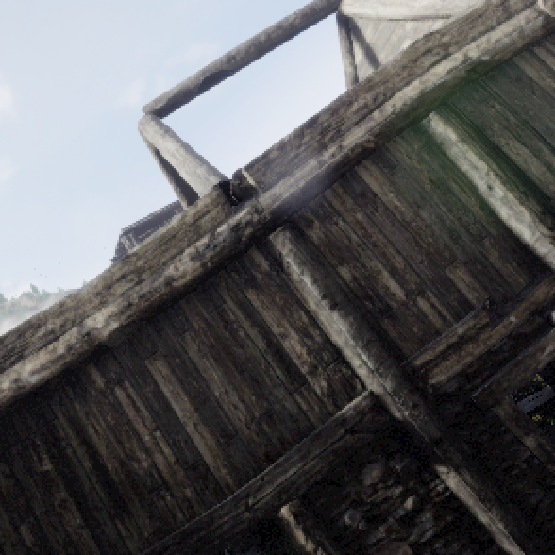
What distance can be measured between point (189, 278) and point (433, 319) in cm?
278

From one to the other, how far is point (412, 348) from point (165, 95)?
302 inches

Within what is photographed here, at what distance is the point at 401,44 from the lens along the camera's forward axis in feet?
36.7

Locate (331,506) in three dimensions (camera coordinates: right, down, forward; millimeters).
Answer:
(503, 2399, 7005)

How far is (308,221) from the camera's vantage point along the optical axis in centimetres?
735

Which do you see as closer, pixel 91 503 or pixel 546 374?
pixel 91 503

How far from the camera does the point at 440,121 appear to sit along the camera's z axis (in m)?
7.39

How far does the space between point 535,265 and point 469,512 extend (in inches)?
109

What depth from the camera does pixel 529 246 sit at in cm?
742

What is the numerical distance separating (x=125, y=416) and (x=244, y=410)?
4.48ft

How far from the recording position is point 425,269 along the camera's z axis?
7.33 m

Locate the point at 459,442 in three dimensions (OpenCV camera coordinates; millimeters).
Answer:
(1843, 1681, 7057)

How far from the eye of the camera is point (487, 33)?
7.65m

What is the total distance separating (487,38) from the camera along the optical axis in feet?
24.9

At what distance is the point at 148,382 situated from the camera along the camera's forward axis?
23.1ft

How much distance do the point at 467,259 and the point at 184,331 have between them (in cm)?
336

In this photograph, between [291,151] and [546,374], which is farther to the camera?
[546,374]

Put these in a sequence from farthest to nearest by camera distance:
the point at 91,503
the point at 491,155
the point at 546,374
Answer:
the point at 546,374
the point at 491,155
the point at 91,503

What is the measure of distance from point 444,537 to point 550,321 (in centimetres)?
257

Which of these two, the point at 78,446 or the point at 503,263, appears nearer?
the point at 78,446

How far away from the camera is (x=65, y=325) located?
704 cm

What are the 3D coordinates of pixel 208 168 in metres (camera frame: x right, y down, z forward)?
(-0.99, -1.54, 8.27)

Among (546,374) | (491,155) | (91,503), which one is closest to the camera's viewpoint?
(91,503)
